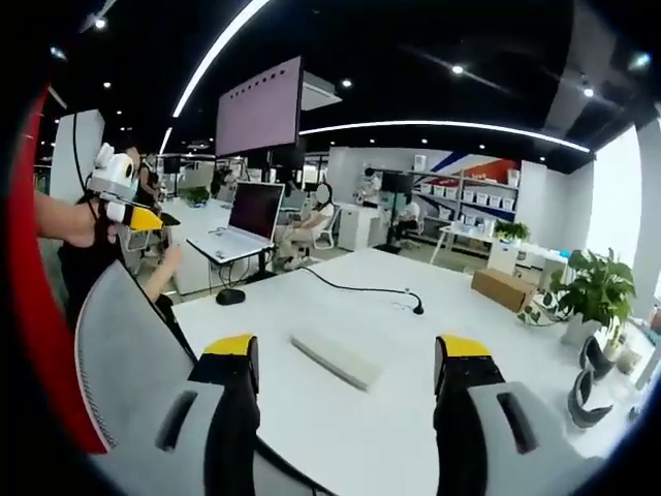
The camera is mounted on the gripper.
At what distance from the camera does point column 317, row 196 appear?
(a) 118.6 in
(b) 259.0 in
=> a
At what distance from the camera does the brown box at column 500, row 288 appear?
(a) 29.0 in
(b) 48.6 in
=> a
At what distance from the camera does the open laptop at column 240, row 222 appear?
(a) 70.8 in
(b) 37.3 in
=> b
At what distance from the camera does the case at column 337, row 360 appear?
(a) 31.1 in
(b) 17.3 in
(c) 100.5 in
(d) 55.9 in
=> b
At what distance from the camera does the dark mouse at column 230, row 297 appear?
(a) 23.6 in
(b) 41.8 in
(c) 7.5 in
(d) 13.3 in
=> a
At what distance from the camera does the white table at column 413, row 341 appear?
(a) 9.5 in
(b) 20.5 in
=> b
